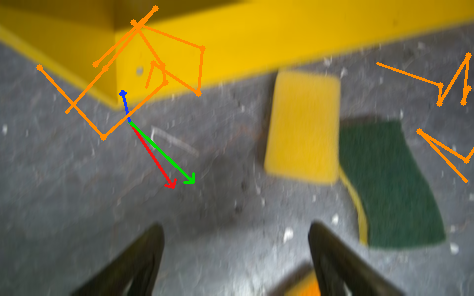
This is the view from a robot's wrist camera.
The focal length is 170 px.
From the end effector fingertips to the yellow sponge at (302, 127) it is 12 centimetres.
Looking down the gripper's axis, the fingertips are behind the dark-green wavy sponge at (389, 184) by 6 centimetres.
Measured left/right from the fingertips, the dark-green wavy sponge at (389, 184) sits 14 centimetres right.
